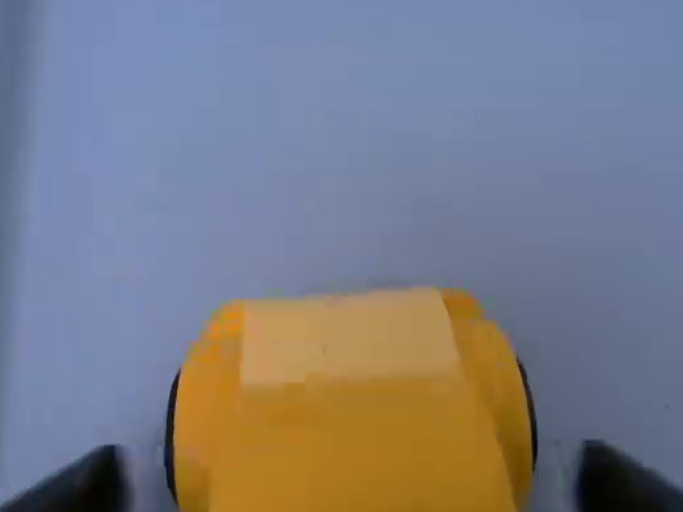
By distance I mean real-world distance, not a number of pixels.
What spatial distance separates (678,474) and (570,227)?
0.06 m

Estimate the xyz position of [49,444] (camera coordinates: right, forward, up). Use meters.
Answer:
(-0.063, 0.109, -0.040)

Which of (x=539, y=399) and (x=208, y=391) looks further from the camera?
(x=539, y=399)

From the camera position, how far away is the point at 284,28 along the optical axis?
5.36 inches

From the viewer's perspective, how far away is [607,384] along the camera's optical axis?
0.11 m

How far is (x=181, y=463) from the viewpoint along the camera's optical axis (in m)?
0.08

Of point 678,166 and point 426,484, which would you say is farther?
point 678,166

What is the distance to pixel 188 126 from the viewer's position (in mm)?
129

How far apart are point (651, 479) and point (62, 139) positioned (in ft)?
0.46

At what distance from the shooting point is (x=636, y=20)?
5.39 inches

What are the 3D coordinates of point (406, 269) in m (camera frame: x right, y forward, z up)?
(0.015, 0.119, -0.003)

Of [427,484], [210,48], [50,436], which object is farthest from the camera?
[210,48]

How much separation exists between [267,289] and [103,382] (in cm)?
4.1

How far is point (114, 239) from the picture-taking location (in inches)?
4.77

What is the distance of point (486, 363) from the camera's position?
8.9 centimetres

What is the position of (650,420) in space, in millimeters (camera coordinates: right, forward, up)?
(67, 109, -36)

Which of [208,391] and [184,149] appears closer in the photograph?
[208,391]

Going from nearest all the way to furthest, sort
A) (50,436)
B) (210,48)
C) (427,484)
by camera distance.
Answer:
(427,484) < (50,436) < (210,48)

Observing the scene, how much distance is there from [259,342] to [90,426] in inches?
1.93

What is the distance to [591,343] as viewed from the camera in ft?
0.37

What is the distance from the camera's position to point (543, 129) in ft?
0.42

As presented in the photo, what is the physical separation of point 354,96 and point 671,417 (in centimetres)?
10.4
